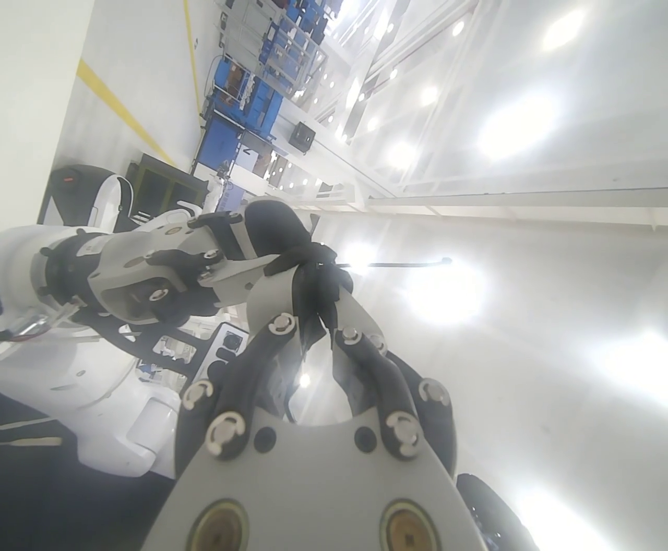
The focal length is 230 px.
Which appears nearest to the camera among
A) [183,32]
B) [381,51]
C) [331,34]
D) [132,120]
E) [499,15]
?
[132,120]

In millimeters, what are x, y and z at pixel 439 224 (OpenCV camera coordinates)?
(3354, -1404, 6586)

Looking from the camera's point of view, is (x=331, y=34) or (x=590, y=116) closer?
(x=590, y=116)

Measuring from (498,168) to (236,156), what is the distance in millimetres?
6595

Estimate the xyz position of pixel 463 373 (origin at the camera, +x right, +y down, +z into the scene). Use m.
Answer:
(3.224, 2.257, 5.267)

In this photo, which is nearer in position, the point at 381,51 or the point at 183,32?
the point at 183,32

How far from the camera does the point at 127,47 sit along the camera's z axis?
1824mm

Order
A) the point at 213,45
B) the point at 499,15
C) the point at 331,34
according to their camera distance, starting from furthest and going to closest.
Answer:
the point at 331,34, the point at 499,15, the point at 213,45

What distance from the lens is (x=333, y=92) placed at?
7605 mm

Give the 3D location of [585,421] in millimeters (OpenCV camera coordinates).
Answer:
(4212, 2356, 3709)

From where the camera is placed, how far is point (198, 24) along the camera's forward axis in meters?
3.141

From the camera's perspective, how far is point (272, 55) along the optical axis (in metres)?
4.679

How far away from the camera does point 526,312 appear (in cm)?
458.7

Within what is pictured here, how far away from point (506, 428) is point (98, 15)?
24.126 ft

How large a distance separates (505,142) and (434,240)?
2.634 meters

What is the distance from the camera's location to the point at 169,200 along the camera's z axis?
277.7 centimetres

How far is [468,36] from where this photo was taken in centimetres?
623.0

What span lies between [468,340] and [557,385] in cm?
152.3

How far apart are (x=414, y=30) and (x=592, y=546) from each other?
12.185m

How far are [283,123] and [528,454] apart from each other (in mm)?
8787

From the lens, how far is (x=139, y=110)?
93.17 inches

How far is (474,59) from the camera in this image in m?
6.313

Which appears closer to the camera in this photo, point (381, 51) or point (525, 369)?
point (525, 369)
